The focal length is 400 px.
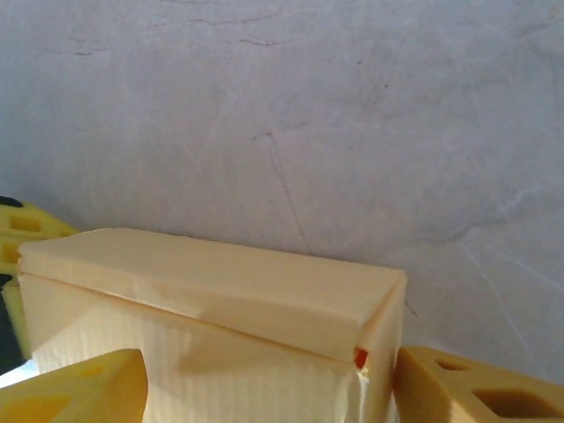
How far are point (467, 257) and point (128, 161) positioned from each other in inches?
4.40

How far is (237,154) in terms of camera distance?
0.12m

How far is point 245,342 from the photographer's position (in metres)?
0.08

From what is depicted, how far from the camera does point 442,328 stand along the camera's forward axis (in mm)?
102

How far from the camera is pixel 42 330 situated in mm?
116

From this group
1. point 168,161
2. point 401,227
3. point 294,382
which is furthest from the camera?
point 168,161

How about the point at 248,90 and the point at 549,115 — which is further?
the point at 248,90

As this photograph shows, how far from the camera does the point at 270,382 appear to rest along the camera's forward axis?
8.1 cm

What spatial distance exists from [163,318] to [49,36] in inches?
4.81

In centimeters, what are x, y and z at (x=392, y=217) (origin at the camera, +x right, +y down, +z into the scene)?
(2.8, 0.1, 10.2)

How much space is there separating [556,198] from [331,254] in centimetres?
5.3

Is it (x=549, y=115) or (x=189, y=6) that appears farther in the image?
(x=189, y=6)

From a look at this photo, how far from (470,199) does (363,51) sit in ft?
0.14

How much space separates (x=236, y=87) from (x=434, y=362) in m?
0.09

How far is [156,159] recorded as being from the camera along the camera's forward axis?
0.13 meters

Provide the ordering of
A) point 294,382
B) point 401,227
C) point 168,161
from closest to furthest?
point 294,382 → point 401,227 → point 168,161

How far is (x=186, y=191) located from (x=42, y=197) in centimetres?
8.1

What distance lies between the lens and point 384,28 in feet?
0.31

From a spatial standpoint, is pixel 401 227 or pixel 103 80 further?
pixel 103 80

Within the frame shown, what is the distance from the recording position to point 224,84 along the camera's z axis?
0.12m

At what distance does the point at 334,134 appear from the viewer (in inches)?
4.13

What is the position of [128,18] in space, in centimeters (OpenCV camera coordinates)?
(-5.0, -6.2, 12.8)

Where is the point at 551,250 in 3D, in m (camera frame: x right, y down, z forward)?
(0.058, 0.008, 0.088)
